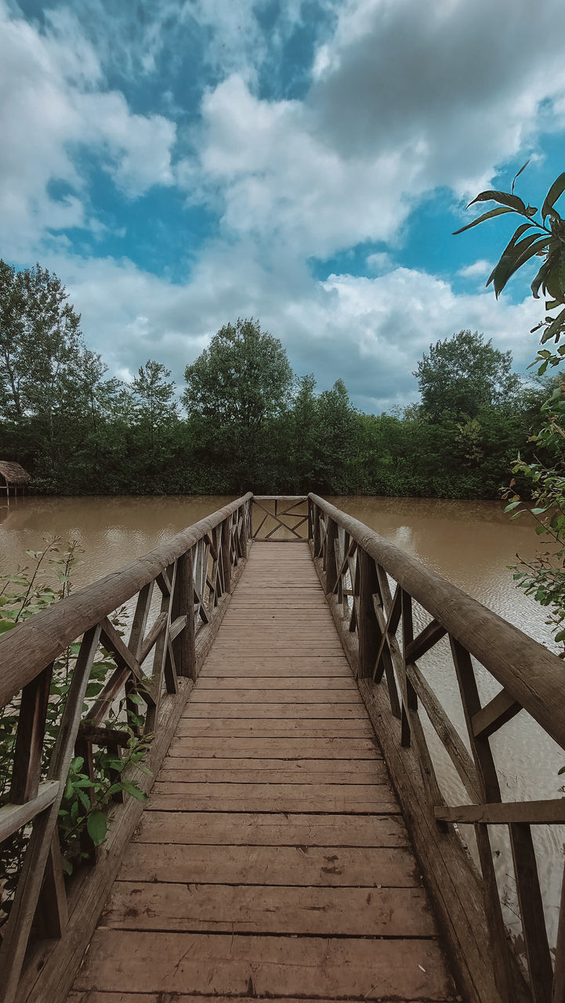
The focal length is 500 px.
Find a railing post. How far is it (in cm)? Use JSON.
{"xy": [367, 614], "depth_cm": 342.8}
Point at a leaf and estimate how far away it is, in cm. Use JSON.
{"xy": [516, 261], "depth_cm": 117.8}
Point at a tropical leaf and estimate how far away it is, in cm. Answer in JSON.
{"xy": [501, 200], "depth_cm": 113.5}
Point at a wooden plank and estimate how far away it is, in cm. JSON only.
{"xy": [267, 910], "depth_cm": 184.3}
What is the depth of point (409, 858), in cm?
205.4
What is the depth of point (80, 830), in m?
1.869
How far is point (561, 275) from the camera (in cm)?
114.6
